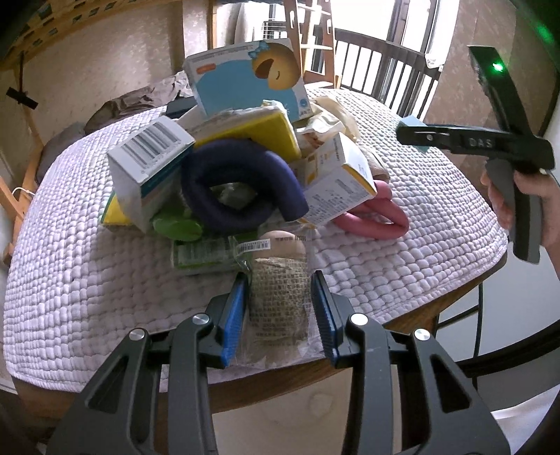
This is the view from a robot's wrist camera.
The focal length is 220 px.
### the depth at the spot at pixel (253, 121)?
12.6 cm

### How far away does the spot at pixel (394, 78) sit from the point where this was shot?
132.6 cm

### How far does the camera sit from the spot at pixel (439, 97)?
80.9 cm

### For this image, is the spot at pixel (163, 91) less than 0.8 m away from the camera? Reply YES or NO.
NO

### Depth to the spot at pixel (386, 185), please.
16.8 cm

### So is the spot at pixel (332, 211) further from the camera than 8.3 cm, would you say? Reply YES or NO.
YES

